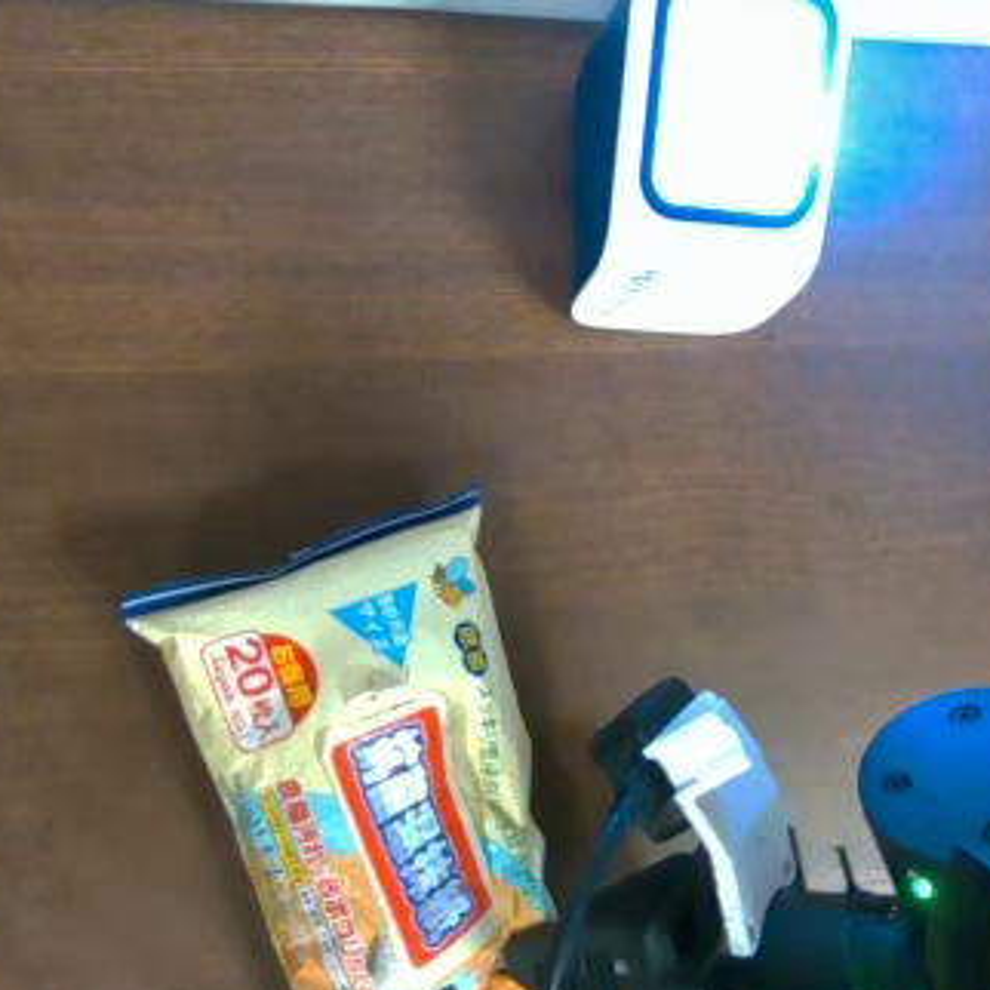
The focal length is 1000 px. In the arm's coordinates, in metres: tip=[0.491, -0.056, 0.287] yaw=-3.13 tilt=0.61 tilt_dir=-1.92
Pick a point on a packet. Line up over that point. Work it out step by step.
Packet: at (333, 650)
Spot straight below the gripper: (262, 734)
Error right in the image: about 0.023 m
Error up in the image: about 0.030 m
Image right, in the arm's axes = (cos(yaw), sin(yaw)) = (cos(-3.13), sin(-3.13)) = (-1.000, -0.012)
Image up, in the arm's axes = (-sin(yaw), cos(yaw)) = (0.012, -1.000)
Move = error right * image right + error up * image up = 0.023 * (-1.000, -0.012) + 0.030 * (0.012, -1.000) = (-0.023, -0.030) m
Goal = tip + move = (0.491, -0.056) + (-0.023, -0.030) = (0.468, -0.086) m
Length of the move = sqrt((-0.023)^2 + (-0.030)^2) = 0.038 m
Lined up before moving (within 0.02 m)? 0.038 >= 0.02, so no
